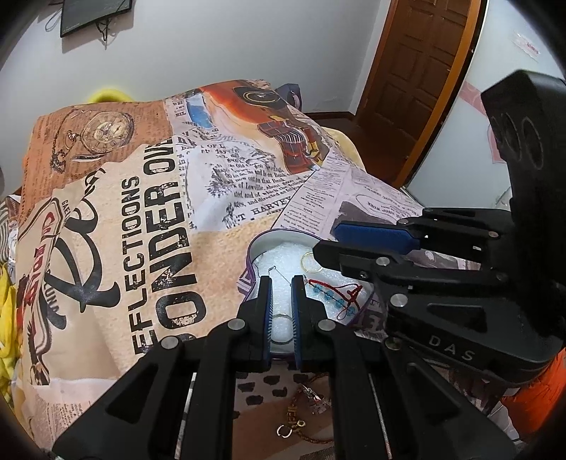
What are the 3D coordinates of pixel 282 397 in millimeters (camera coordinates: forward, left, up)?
(118, 0, -118)

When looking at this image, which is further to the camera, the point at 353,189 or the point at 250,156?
the point at 250,156

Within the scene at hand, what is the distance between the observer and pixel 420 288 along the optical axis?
7.7 cm

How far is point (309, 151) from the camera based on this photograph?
14.12 inches

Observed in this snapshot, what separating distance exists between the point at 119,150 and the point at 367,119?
2.07 meters

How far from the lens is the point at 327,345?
0.07m

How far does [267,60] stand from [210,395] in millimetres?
1579

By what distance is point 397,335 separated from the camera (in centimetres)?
6.6

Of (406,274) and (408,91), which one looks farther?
(408,91)

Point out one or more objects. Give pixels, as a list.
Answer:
- silver ring (282, 320)

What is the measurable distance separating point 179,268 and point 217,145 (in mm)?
190

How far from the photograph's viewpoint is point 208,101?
500mm

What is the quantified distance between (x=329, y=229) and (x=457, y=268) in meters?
0.17

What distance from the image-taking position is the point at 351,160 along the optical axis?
1.401ft

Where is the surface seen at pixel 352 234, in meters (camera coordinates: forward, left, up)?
(0.146, -0.048, -0.004)

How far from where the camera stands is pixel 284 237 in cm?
18.0

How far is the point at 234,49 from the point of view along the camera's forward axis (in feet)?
3.11

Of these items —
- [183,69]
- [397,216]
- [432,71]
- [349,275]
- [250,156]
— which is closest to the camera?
[349,275]
